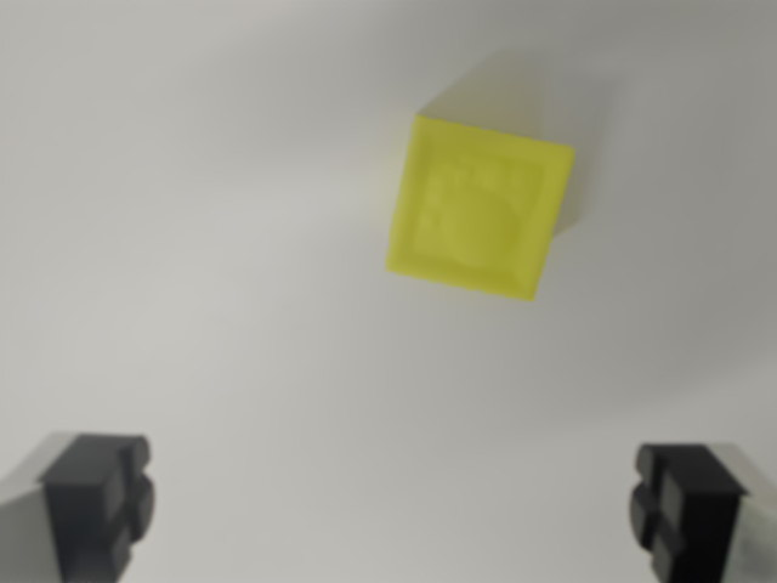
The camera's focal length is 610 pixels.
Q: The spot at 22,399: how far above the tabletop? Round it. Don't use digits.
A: Zero centimetres
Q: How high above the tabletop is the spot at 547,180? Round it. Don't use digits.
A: Five centimetres
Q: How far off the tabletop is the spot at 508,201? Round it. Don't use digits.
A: Five centimetres
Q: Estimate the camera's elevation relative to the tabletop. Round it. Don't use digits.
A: Twenty-six centimetres
